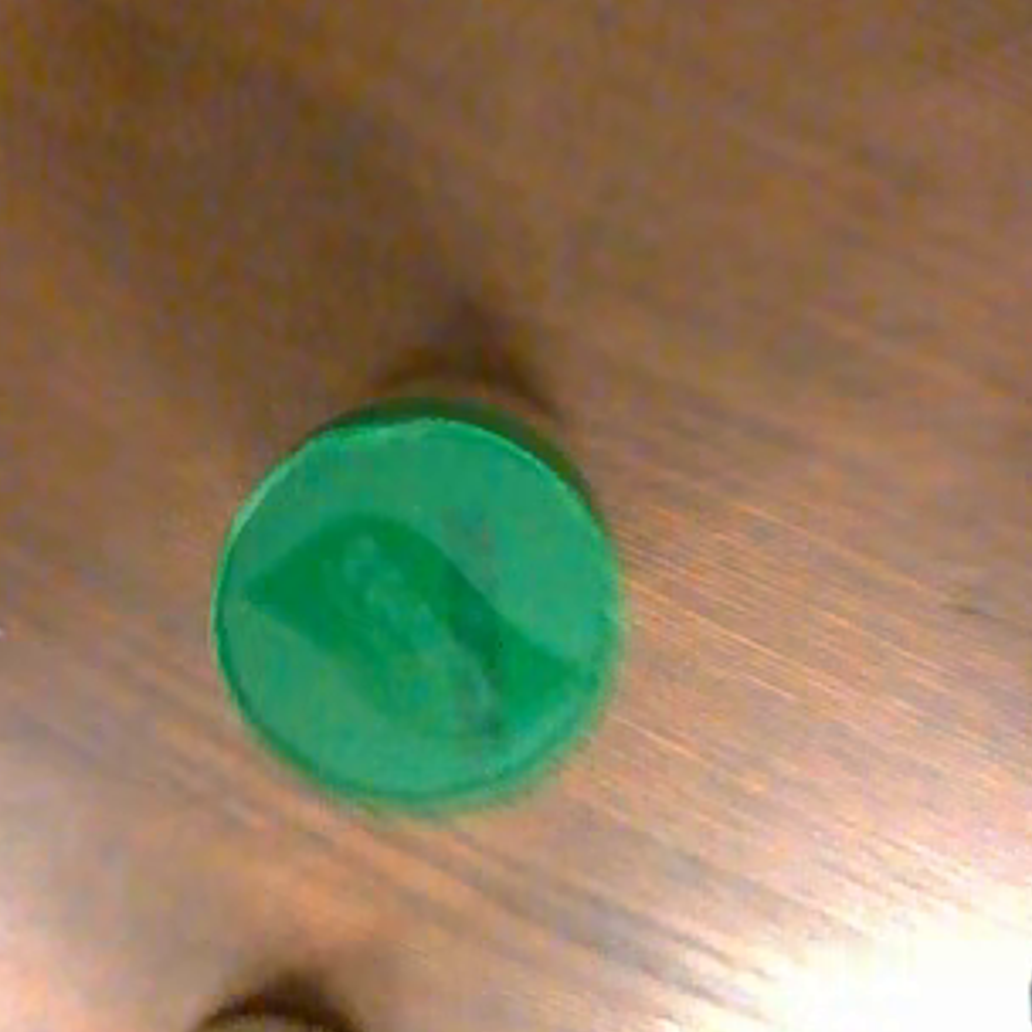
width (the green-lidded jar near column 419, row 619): 66 millimeters
